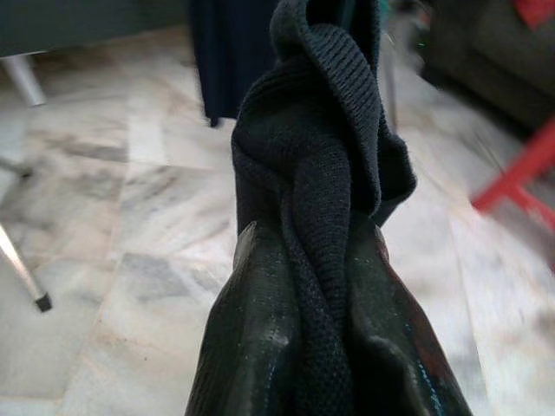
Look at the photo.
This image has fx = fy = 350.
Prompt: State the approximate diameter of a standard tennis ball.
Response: A standard tennis ball is about 6.7 centimetres in diameter.

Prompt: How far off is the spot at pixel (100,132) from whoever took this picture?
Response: 1.125 meters

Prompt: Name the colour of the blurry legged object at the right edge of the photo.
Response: Red

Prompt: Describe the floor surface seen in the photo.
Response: Pale, marble-patterned tiles

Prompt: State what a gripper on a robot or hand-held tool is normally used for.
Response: It is used to grasp and hold objects so they can be moved.

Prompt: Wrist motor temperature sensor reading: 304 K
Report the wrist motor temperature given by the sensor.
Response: The wrist motor temperature is 304 K.

